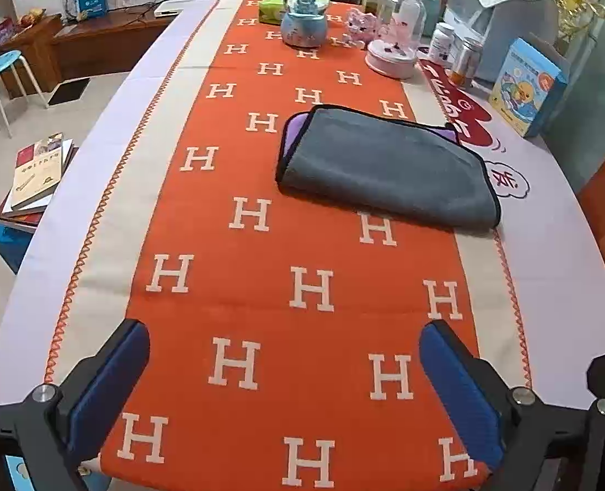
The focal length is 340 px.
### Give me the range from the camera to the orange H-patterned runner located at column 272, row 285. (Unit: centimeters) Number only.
34.8

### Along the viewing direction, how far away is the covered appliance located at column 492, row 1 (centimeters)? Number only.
47.9

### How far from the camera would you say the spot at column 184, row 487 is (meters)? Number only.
0.229

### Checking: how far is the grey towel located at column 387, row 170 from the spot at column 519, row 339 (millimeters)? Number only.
277

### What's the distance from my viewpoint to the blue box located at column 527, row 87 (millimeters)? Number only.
508

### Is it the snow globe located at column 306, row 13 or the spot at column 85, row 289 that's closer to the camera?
spot at column 85, row 289

